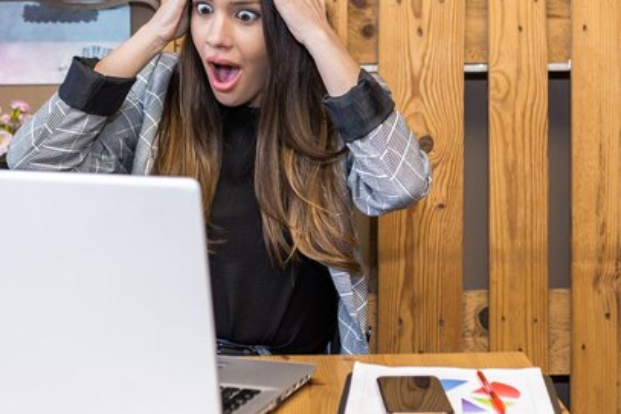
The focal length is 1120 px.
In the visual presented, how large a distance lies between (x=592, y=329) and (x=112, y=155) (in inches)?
46.6

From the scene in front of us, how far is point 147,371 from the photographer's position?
1129mm

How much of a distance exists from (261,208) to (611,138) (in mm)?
978

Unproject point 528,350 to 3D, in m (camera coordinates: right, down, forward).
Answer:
(0.50, 0.33, 2.62)

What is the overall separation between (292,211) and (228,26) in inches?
13.6

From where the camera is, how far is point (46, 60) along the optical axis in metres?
2.77

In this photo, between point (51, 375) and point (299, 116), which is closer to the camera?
point (51, 375)

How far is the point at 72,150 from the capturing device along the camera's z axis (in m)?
2.03

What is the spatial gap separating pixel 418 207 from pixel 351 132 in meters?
0.79

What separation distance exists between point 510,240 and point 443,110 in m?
0.34

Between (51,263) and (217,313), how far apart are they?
0.92 metres

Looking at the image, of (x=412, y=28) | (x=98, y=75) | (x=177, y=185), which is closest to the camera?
(x=177, y=185)

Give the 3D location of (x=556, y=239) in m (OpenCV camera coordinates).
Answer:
(0.61, 0.08, 2.84)

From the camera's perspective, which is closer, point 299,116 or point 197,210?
point 197,210

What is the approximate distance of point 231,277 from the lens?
6.72 feet

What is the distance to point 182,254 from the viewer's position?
1.07m

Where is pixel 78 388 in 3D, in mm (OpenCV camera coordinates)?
(-243, 190, 1170)

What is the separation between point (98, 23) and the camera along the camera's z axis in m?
2.75

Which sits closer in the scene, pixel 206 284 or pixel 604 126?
pixel 206 284

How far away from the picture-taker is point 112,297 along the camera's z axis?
111cm

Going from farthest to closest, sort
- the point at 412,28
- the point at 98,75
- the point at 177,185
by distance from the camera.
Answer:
1. the point at 412,28
2. the point at 98,75
3. the point at 177,185

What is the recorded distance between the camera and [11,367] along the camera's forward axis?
1180 mm

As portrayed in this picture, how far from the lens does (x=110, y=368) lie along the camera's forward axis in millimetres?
1142
